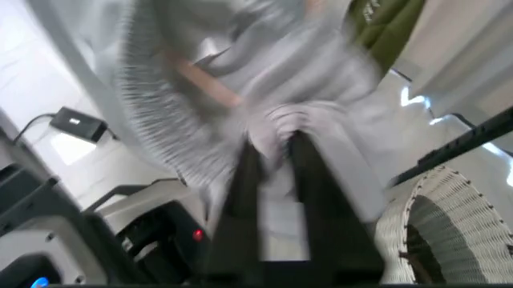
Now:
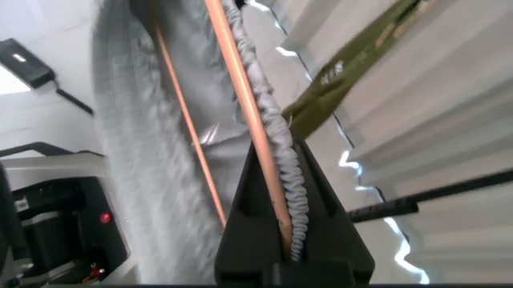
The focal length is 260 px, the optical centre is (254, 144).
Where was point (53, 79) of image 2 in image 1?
[107, 128]
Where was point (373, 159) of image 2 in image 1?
[439, 85]
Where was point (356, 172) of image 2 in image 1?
[423, 106]
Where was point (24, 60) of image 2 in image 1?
[78, 121]
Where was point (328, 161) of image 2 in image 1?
[388, 107]
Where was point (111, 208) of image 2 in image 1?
[200, 224]
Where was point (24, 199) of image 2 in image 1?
[126, 239]
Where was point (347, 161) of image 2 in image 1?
[409, 98]
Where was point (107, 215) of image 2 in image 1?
[198, 232]
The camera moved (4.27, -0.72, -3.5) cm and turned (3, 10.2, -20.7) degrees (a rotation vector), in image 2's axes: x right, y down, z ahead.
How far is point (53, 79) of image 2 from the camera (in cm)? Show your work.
In image 1: (107, 128)
Lens distortion: small
Without the rotation = (107, 128) rotated by (-3, -10.2, 20.7) degrees = (56, 74)
Parallax in y = 74 − 79 = -5 px, too small to triangulate
Estimated depth ≈ 106.9 cm
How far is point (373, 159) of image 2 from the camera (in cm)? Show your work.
In image 1: (439, 85)
Lens distortion: small
Without the rotation = (439, 85) rotated by (-3, -10.2, 20.7) degrees = (382, 158)
Parallax in x = 382 − 373 = 9 px, too small to triangulate
Estimated depth ≈ 137.4 cm
